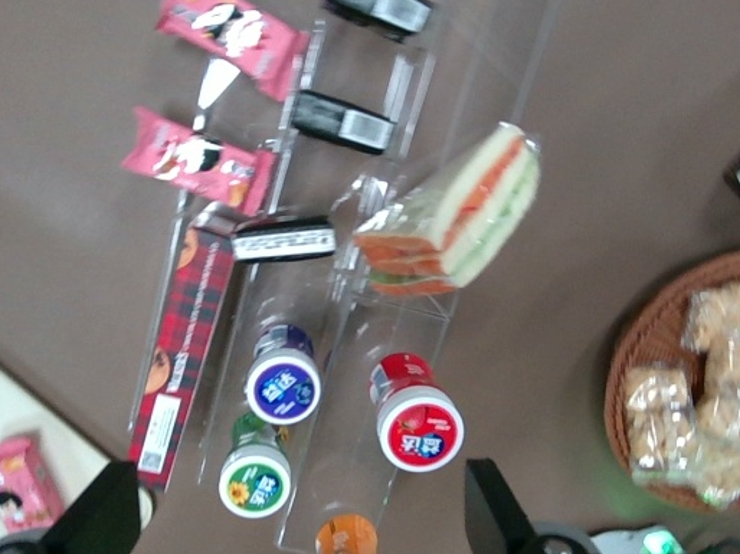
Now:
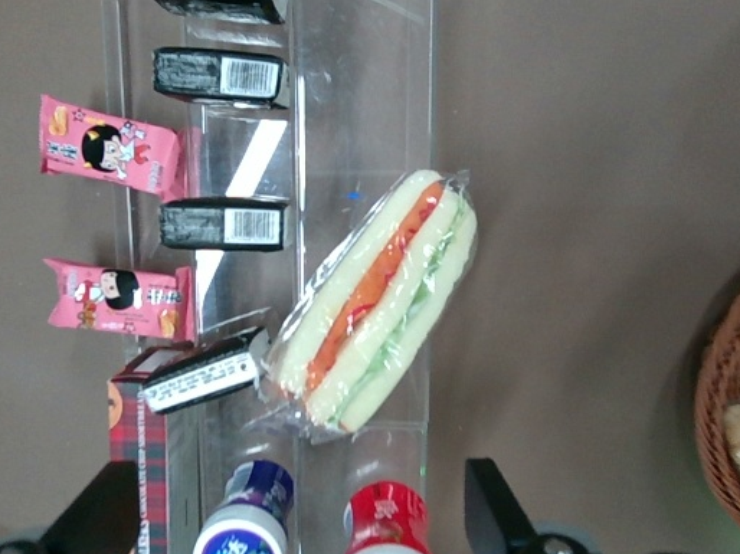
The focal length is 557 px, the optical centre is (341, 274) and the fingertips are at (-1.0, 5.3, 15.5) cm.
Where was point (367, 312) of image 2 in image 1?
[475, 211]
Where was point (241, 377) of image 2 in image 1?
[320, 248]
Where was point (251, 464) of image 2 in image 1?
[284, 326]
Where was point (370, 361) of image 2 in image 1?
[476, 244]
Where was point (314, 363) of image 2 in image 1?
[449, 230]
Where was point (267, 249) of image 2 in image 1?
[366, 151]
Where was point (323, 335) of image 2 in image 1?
[454, 213]
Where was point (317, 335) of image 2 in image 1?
[452, 211]
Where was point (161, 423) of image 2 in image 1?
[224, 274]
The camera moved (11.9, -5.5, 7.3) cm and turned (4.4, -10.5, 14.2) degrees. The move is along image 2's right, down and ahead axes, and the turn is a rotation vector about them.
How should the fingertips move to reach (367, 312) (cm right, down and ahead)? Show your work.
In image 1: (475, 211)
Lens distortion: small
Corrected for the turn = (475, 211) rotated by (-4.4, 10.5, -14.2) degrees = (571, 206)
Disparity in x = 571 - 367 = 204 px
Pixels from centre = 571 - 341 = 230 px
Depth = (focal length * move right - pixels from centre * move ahead) / disparity = (557 * 11.9 - 230 * 7.3) / 204 = (6628.3 - 1679) / 204 = 4949.3 / 204 = 24.3 cm
Right of the camera = (x - centre x) * depth / focal length = (367 - 341) * 24.3 / 557 = 1.1 cm
Down from the camera = (y - centre y) * depth / focal length = (312 - 274) * 24.3 / 557 = 1.7 cm
From the fingertips = (right, down, depth) - fingertips = (1.1, 1.7, 24.3) - (-1.0, 5.3, 15.5) = (2.1, -3.6, 8.8) cm
Is that point where the fingertips would close? no
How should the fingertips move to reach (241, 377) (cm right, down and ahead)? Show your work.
In image 1: (320, 248)
Lens distortion: small
Corrected for the turn = (320, 248) rotated by (-4.4, 10.5, -14.2) degrees = (421, 284)
Disparity in x = 421 - 241 = 180 px
Pixels from centre = 421 - 341 = 80 px
Depth = (focal length * move right - pixels from centre * move ahead) / disparity = (557 * 11.9 - 80 * 7.3) / 180 = (6628.3 - 584) / 180 = 6044.3 / 180 = 33.6 cm
Right of the camera = (x - centre x) * depth / focal length = (241 - 341) * 33.6 / 557 = -6.0 cm
Down from the camera = (y - centre y) * depth / focal length = (377 - 274) * 33.6 / 557 = 6.2 cm
From the fingertips = (right, down, depth) - fingertips = (-6.0, 6.2, 33.6) - (-1.0, 5.3, 15.5) = (-5.0, 0.9, 18.1) cm
Is that point where the fingertips would close? no
